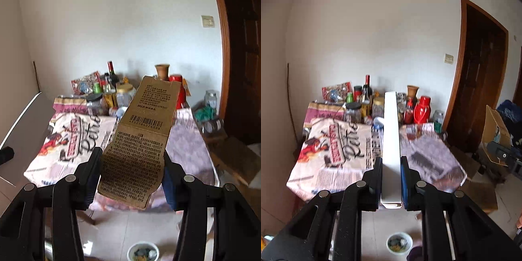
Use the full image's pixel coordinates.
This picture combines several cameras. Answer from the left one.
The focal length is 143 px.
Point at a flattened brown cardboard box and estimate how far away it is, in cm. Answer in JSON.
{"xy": [143, 134], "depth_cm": 11.1}
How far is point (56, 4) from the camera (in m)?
0.693
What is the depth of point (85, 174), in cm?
8.8
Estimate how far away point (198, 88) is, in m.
0.917
